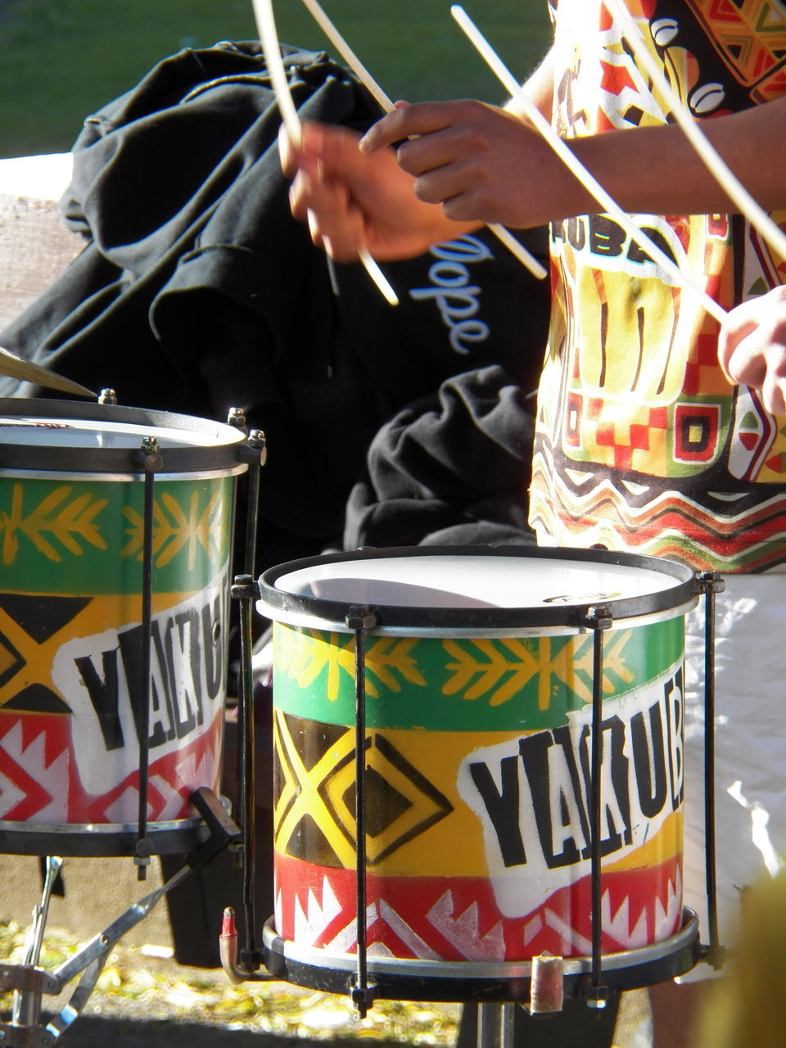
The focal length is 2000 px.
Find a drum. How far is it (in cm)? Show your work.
Pixel: (475, 764)
Opposite edges: (422, 996), (525, 547)
Size in pixels = √((525 - 422)² + (996 - 547)²) = 461 px
True size ≈ 31.4 cm
Distance = focal length · true size / size in pixels = 2000 · 31.4 / 461 = 136.2 cm
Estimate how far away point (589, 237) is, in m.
1.60
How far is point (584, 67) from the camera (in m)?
1.59
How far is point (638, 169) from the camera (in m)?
1.42
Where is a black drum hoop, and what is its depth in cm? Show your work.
Pixel: (482, 614)
Opposite edges: (262, 595), (696, 589)
Size in pixels = √((696 - 262)² + (595 - 589)²) = 434 px
True size ≈ 29.6 cm
Distance = focal length · true size / size in pixels = 2000 · 29.6 / 434 = 136.4 cm
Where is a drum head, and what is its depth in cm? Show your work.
Pixel: (475, 588)
Opposite edges: (261, 591), (695, 584)
Size in pixels = √((695 - 261)² + (591 - 584)²) = 434 px
True size ≈ 32.0 cm
Distance = focal length · true size / size in pixels = 2000 · 32.0 / 434 = 147.5 cm
